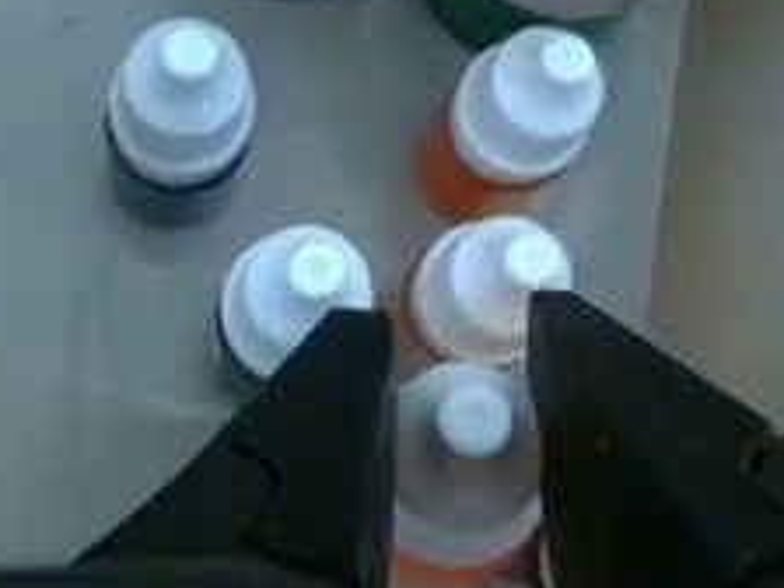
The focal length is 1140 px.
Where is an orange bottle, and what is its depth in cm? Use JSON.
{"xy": [519, 117], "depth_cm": 13.3}
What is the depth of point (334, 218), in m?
0.170
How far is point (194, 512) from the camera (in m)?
0.064
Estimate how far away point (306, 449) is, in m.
0.072
